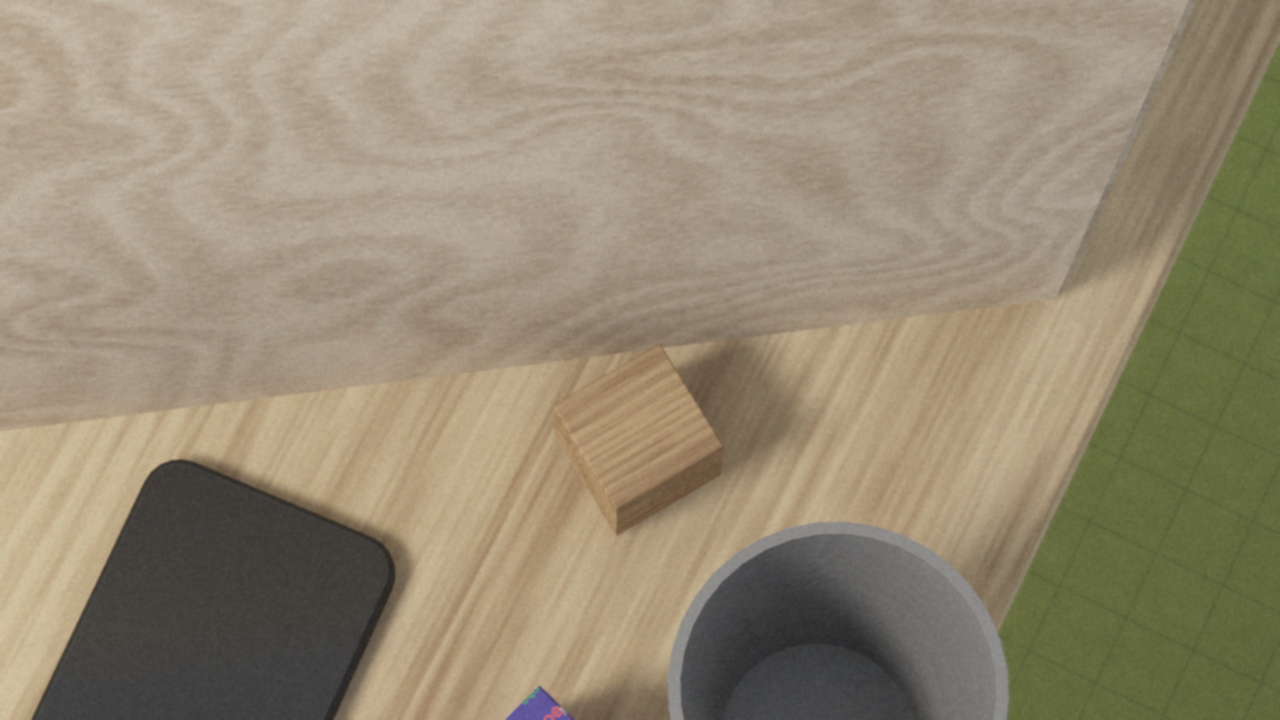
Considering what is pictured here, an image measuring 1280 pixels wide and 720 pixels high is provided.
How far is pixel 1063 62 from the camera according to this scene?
774 millimetres

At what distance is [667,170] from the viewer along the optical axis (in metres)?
0.810

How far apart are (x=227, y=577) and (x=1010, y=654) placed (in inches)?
30.45

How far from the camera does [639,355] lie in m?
0.924

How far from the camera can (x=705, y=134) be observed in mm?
789

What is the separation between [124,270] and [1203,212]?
3.154 ft

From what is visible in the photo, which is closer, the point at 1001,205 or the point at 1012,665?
the point at 1001,205

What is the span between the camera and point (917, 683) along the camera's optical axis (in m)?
0.916

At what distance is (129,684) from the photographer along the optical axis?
3.031 ft

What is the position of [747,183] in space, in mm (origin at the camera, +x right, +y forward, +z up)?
(25, 827, 41)

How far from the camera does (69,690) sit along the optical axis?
923 mm

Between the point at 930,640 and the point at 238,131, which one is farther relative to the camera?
the point at 930,640

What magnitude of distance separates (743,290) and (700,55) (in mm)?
181

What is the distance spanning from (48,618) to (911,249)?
246mm

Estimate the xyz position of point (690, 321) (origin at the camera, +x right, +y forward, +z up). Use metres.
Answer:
(0.013, 0.936, 0.010)

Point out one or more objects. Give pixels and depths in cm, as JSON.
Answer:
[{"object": "block", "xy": [638, 439], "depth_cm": 91.8}]

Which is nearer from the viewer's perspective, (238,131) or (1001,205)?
(238,131)

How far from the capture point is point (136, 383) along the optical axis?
0.922 metres
